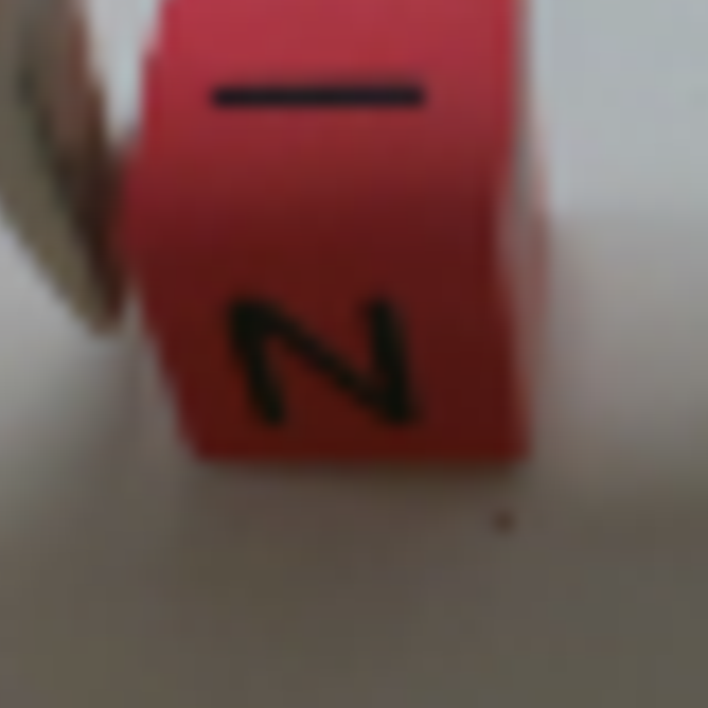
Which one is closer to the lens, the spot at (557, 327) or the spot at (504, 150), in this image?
the spot at (504, 150)
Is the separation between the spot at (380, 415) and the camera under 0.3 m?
yes
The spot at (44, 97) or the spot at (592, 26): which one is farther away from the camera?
the spot at (592, 26)
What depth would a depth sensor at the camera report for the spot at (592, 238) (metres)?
0.199 m
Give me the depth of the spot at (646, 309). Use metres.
0.193 m
